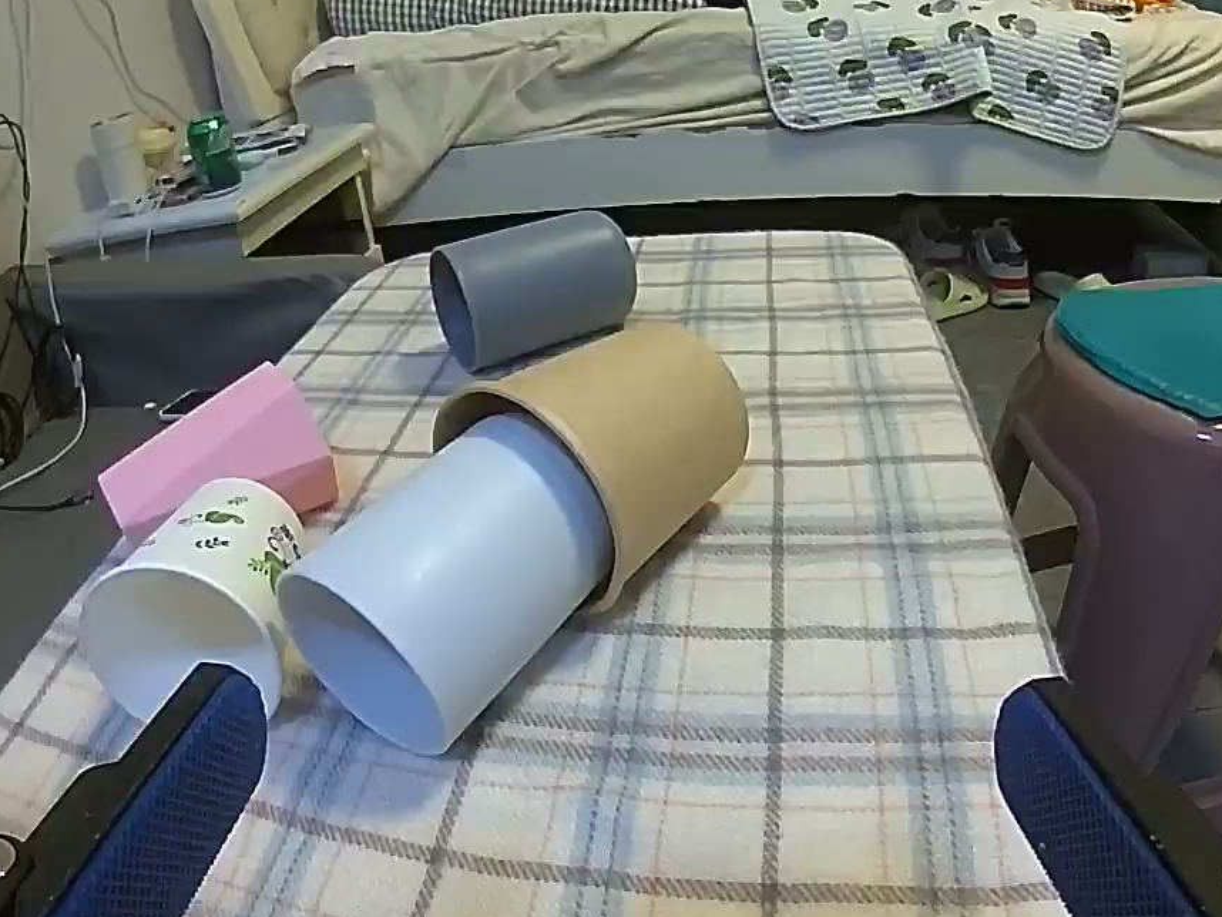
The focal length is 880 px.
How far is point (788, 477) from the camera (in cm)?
36.7
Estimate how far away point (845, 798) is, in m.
0.227
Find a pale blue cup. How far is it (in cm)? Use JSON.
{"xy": [442, 595], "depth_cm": 23.4}
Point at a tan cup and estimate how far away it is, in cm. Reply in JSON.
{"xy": [620, 446], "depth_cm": 28.0}
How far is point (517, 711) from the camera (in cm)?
26.9
